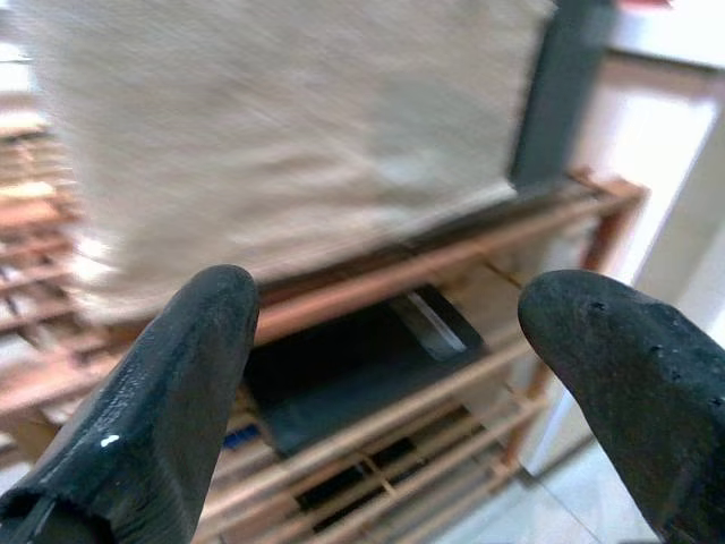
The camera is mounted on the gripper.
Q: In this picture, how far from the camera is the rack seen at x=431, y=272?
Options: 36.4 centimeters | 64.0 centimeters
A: 36.4 centimeters
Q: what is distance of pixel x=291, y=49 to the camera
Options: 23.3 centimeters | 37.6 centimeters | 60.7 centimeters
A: 23.3 centimeters
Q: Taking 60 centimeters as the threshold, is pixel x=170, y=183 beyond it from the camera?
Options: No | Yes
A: No
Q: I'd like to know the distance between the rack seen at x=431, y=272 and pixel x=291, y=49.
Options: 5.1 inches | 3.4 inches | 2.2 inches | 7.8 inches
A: 7.8 inches
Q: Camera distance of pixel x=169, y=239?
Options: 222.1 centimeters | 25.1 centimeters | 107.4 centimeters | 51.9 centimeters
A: 25.1 centimeters
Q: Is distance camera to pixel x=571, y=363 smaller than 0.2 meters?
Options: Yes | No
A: Yes
